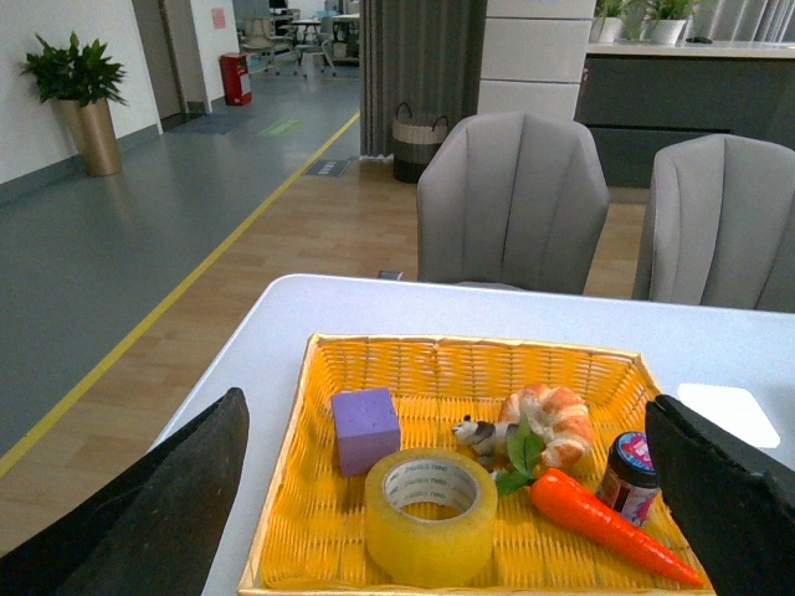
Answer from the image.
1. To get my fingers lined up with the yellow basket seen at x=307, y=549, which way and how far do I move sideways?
8.5 centimeters left
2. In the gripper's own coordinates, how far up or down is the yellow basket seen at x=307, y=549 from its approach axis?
32.3 centimeters down
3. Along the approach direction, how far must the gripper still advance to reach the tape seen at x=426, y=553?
14.6 centimeters
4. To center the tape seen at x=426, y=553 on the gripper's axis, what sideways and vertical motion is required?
1.3 centimeters right, then 27.3 centimeters down
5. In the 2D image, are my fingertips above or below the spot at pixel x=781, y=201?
below
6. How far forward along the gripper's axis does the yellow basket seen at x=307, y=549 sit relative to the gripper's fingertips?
18.3 centimeters
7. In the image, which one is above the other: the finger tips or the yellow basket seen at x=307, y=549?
the finger tips
